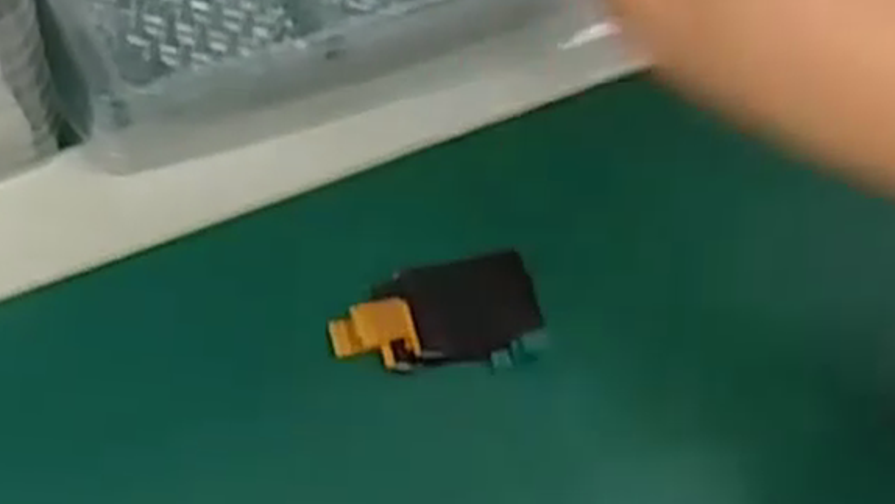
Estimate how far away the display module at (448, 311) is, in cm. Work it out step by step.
Edges: (328, 341), (537, 297)
Real span ≈ 6.2 cm
Span in the image = √((537 − 328)² + (341 − 297)²) = 214 px
Focal length ≈ 1170 px
Depth = focal length × real span ÷ span in the image = 1170 × 6.2 ÷ 214 = 33.9 cm
